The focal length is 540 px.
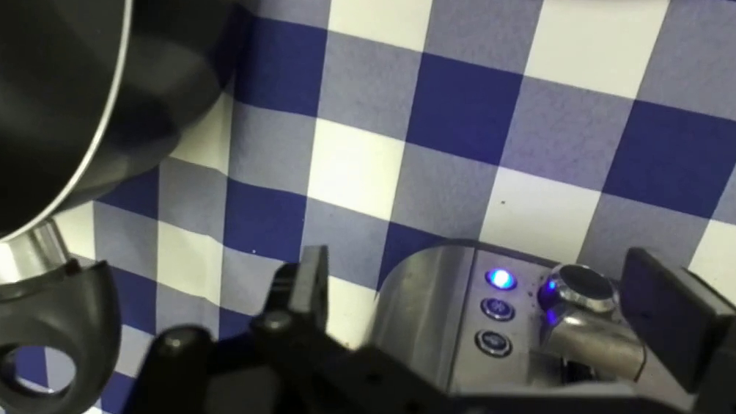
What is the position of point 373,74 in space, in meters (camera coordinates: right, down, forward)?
(0.002, -0.058, 0.233)

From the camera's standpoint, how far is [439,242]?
0.250 m

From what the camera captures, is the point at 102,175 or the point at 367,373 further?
the point at 102,175

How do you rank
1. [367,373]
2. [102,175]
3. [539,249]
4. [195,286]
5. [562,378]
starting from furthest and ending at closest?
[195,286] → [539,249] → [102,175] → [562,378] → [367,373]

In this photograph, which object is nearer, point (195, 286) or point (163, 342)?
point (163, 342)

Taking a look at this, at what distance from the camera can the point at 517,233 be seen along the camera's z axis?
240 millimetres

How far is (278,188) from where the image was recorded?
0.880 ft

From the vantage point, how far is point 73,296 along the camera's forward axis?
19.5 cm

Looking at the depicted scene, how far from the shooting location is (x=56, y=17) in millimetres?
274

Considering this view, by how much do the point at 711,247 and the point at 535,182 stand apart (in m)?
0.074

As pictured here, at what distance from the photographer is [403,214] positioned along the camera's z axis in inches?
9.97

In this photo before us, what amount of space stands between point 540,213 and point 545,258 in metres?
0.021

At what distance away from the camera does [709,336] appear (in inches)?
4.82

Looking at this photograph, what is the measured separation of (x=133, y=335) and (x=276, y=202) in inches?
5.79

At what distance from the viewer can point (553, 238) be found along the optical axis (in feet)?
0.773

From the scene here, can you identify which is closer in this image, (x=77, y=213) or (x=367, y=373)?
(x=367, y=373)

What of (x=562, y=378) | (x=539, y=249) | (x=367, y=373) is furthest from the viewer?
(x=539, y=249)

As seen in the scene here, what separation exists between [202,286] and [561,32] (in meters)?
0.226

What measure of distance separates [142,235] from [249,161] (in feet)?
0.290

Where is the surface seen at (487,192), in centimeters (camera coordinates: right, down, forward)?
(5.3, -0.6, 23.7)

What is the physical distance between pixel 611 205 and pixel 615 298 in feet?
0.176

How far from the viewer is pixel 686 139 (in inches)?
8.13

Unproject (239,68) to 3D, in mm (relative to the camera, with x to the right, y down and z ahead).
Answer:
(-60, -64, 250)
